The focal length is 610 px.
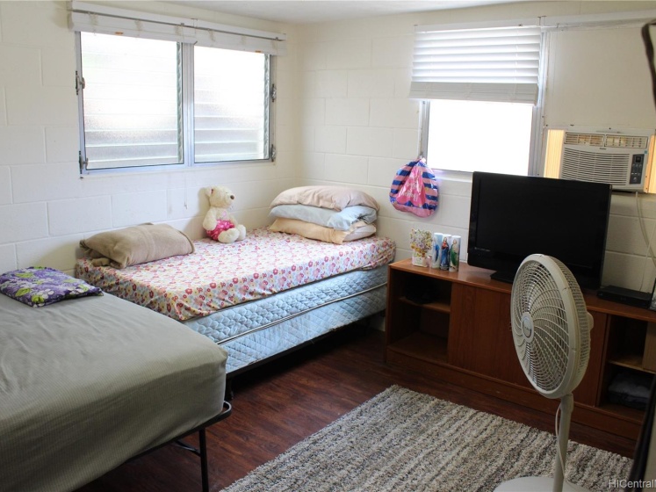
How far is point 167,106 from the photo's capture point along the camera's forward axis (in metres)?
3.91

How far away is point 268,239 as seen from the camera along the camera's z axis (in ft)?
13.8

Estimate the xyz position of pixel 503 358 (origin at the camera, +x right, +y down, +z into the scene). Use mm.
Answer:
(976, 623, 3391)

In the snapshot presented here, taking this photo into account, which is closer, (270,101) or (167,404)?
(167,404)

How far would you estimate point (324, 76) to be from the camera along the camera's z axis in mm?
4551

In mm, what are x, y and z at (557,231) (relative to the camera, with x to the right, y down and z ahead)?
(1234, -78, 3290)

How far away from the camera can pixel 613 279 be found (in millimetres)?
3391

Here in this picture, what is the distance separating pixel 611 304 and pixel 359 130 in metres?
2.11

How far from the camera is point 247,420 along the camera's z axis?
308 cm

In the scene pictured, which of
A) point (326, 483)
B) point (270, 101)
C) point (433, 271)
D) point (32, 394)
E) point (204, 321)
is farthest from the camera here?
point (270, 101)

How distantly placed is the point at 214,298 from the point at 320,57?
7.57ft

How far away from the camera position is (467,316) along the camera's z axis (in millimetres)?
3500

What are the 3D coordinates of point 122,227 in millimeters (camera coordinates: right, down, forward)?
(-1261, -110, 3707)

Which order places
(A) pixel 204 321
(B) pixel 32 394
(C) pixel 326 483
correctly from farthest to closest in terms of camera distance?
(A) pixel 204 321, (C) pixel 326 483, (B) pixel 32 394

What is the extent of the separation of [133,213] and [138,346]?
1625 mm

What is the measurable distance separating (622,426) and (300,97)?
10.3ft

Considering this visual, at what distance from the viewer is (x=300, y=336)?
3625 millimetres

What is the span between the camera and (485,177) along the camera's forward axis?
353cm

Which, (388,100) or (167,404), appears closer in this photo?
(167,404)

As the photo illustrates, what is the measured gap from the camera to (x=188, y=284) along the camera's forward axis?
120 inches

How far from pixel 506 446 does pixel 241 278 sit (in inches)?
61.3

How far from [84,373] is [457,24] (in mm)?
2995

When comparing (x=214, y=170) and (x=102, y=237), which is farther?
(x=214, y=170)
